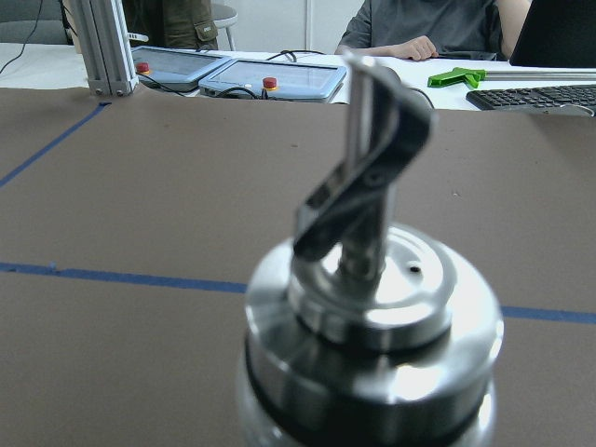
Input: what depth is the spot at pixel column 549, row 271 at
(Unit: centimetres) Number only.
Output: 34.3
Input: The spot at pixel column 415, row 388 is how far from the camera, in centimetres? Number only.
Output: 13.9
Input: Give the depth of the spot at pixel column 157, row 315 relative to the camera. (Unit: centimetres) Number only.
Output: 30.0
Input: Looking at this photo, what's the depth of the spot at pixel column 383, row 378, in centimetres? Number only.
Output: 14.1
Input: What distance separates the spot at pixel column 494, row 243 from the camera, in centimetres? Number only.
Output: 37.2
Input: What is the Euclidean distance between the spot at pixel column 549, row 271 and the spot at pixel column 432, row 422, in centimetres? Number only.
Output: 25.4
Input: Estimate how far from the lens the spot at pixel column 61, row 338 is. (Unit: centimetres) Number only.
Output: 28.3
